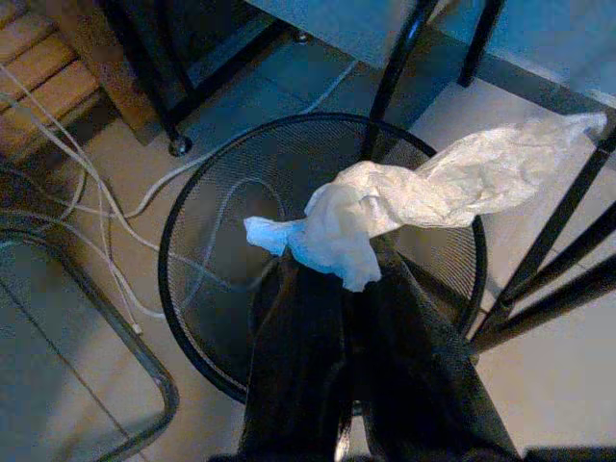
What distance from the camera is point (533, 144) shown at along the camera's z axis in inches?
3.21

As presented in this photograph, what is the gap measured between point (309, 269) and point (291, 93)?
2.327ft

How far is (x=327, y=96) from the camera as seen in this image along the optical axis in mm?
722

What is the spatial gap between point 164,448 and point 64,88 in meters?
0.54

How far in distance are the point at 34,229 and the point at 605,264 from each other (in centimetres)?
76.9

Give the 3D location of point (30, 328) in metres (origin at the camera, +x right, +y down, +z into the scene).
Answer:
(-0.423, 0.155, 0.588)

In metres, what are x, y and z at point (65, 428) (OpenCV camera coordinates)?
(-0.324, 0.271, 0.518)

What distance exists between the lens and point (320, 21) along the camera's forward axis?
33.8 cm

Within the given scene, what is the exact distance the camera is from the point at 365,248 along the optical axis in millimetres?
70

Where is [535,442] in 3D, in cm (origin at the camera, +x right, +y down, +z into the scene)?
(27.3, 25.7, 45.9)

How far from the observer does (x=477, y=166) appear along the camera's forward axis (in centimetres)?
8.1

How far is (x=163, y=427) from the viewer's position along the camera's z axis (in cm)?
49.9

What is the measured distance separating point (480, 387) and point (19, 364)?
2.294 feet

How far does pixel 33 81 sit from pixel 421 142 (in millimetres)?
597

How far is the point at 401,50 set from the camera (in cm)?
31.9

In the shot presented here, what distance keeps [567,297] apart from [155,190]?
599mm

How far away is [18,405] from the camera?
540mm

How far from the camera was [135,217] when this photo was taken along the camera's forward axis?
64.8 cm

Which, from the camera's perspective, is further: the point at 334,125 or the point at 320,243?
the point at 334,125

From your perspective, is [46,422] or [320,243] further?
[46,422]

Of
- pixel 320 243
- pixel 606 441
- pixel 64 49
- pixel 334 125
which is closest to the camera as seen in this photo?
pixel 320 243

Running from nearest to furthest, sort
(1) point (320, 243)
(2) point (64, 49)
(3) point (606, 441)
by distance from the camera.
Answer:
(1) point (320, 243), (3) point (606, 441), (2) point (64, 49)

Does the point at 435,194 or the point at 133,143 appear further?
the point at 133,143
